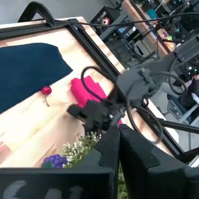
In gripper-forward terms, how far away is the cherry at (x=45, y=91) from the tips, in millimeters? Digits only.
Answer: 327
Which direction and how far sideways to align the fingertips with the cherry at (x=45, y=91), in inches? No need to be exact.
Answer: 6 left
